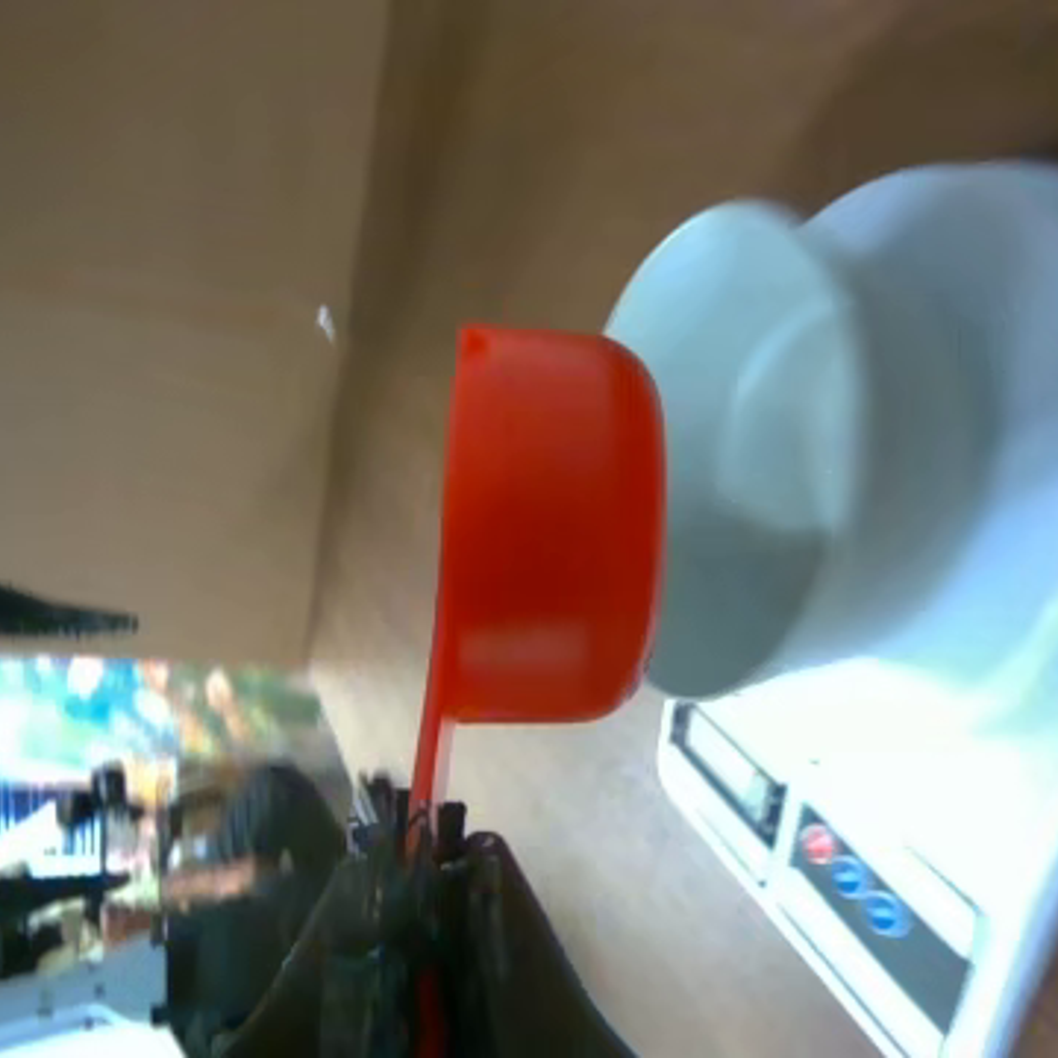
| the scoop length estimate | 0.048 m |
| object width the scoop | 0.026 m |
